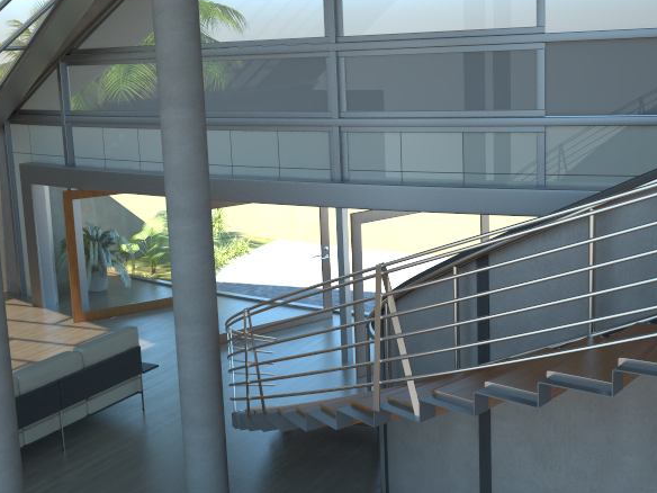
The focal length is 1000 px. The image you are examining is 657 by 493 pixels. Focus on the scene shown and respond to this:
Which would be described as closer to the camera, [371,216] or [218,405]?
[218,405]

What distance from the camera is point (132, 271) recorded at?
15.0 meters

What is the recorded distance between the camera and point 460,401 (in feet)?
16.6

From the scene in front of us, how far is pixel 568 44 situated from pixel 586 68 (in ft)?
1.02

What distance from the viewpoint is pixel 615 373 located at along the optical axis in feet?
14.3

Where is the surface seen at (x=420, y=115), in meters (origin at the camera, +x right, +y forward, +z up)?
(1.04, 11.36, 1.49)

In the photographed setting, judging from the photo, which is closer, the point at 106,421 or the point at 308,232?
the point at 106,421

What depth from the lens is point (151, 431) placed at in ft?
34.2

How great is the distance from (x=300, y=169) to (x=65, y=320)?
15.9 feet

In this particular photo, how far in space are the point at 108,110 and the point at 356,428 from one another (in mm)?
6349

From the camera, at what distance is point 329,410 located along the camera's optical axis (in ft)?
19.7

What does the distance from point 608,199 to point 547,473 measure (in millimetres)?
2608

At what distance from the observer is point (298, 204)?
39.7 ft

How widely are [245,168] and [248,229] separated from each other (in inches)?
39.0

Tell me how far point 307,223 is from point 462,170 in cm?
327

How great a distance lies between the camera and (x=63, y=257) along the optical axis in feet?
56.6

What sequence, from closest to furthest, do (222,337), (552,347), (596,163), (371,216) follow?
1. (552,347)
2. (596,163)
3. (371,216)
4. (222,337)

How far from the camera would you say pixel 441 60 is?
36.6ft

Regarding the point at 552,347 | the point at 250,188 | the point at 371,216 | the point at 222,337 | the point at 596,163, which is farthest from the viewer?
the point at 222,337

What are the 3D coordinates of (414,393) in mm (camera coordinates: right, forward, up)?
(442, 5184, -756)

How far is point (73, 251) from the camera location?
1449 cm

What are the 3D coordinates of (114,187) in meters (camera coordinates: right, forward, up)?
(-3.00, 13.87, 0.83)

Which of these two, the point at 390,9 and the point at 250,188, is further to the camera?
the point at 250,188
